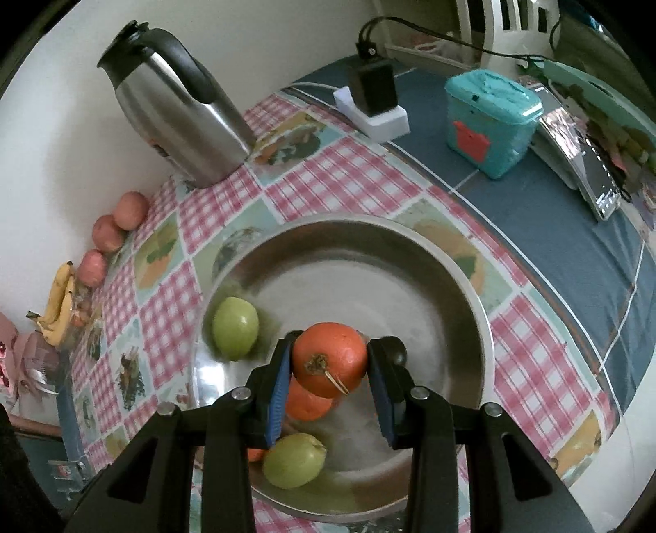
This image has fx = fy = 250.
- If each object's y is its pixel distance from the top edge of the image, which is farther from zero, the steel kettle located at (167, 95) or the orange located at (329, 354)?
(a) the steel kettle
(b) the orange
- b
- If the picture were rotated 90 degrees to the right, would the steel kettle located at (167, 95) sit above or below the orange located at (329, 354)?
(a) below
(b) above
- b
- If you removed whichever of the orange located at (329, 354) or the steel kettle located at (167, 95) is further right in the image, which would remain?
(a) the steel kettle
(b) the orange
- a
